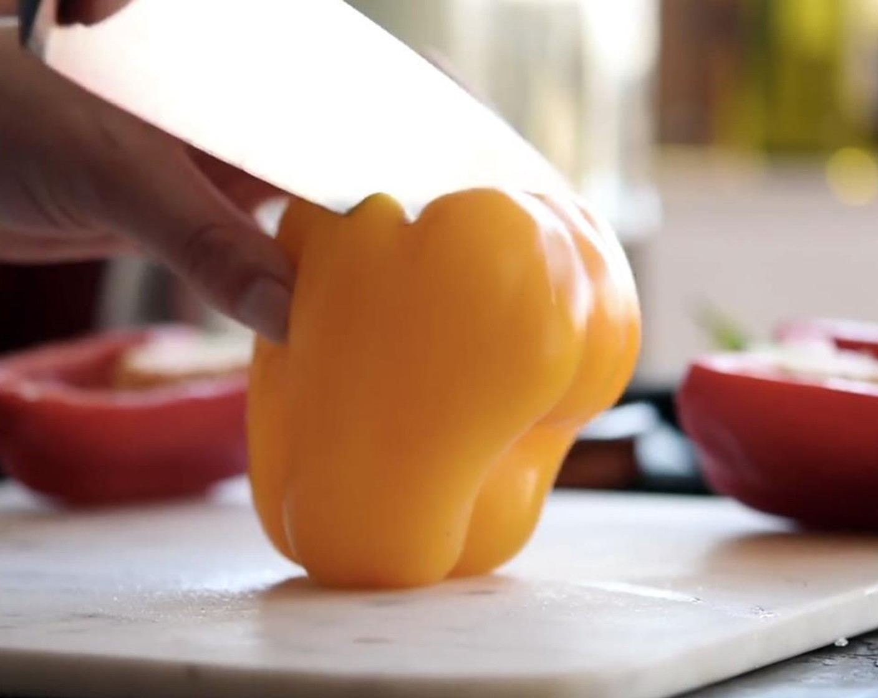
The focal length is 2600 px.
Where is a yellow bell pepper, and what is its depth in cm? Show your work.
Position in the image: (431, 382)
Edges: (298, 561), (572, 199)
Size in the image = √((572 − 298)² + (561 − 199)²) = 454 px
True size ≈ 10.3 cm
Depth = focal length × true size / size in the image = 2600 × 10.3 / 454 = 59.0 cm
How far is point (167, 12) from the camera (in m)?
0.557
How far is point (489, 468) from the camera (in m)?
0.600
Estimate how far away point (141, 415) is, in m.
0.766
